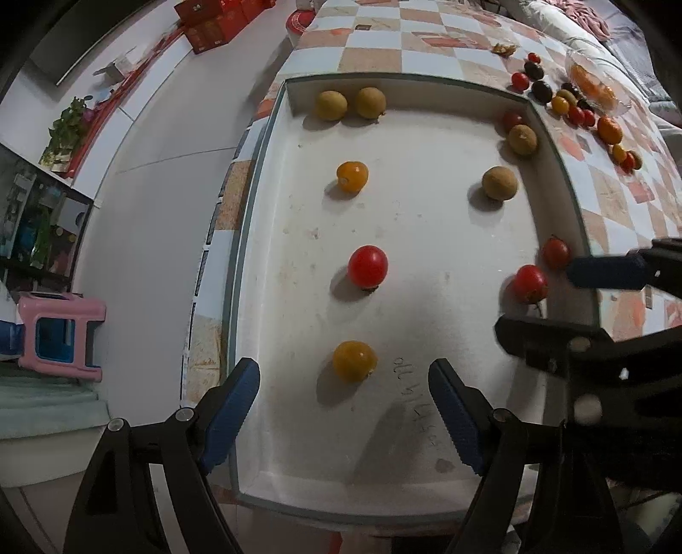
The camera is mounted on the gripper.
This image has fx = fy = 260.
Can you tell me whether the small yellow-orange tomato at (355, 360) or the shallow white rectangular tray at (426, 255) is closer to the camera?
the small yellow-orange tomato
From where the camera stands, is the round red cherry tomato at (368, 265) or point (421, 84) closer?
the round red cherry tomato at (368, 265)
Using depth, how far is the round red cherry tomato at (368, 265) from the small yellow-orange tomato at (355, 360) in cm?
about 4.8 centimeters
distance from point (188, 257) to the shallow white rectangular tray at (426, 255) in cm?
about 90.5 centimeters
